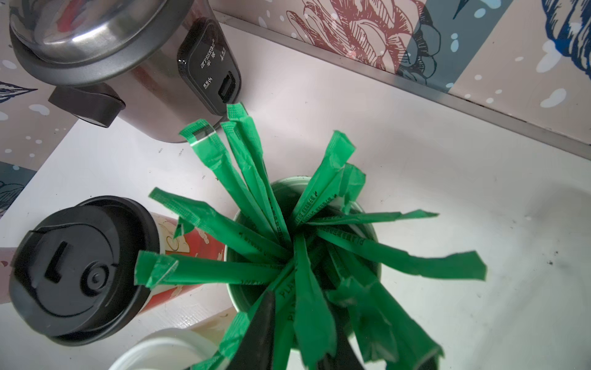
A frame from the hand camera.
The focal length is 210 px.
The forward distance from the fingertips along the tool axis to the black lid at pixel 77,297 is 2 centimetres.
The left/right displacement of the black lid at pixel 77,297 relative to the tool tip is 13 centimetres to the left.
